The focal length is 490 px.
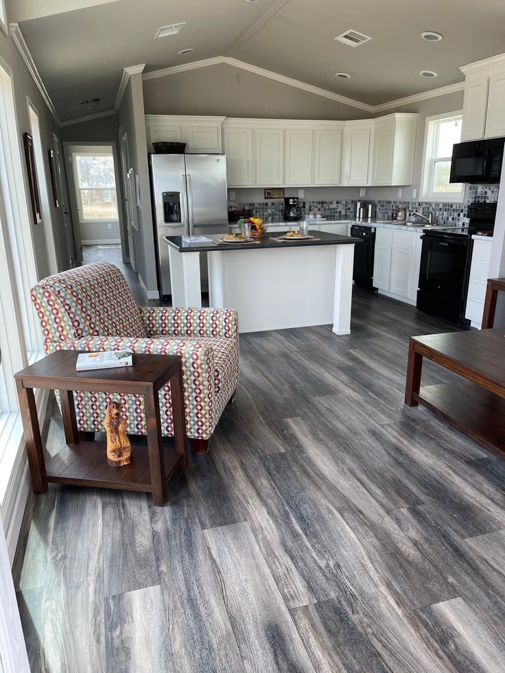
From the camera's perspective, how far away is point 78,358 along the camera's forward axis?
2.10 meters

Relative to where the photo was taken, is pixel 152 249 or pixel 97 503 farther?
pixel 152 249

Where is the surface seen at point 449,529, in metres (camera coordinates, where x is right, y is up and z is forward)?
(0.79, -0.78, 1.98)

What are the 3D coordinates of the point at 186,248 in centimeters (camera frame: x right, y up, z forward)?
(-53, 72, 399)

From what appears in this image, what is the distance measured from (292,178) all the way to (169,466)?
5.71m

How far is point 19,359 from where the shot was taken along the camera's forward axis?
2682 mm

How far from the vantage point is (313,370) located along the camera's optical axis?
3.73m

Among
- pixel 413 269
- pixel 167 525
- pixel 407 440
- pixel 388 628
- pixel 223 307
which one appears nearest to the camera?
pixel 388 628

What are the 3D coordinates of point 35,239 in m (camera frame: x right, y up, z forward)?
(-1.61, 0.72, 3.63)

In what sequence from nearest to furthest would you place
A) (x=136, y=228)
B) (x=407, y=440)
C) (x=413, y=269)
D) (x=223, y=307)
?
(x=407, y=440)
(x=223, y=307)
(x=413, y=269)
(x=136, y=228)

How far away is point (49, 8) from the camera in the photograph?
3.17m

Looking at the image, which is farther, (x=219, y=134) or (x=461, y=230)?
(x=219, y=134)

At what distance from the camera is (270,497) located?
2.21 meters

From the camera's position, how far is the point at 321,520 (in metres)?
2.04

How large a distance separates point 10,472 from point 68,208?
7686mm

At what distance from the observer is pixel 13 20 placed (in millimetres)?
3100

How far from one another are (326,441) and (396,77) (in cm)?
498

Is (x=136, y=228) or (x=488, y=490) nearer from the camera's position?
(x=488, y=490)

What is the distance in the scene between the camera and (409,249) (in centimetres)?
568

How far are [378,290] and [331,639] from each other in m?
5.39

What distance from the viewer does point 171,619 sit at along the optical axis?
157cm

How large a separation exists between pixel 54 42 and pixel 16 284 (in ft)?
7.55

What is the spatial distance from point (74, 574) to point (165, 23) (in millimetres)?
4407
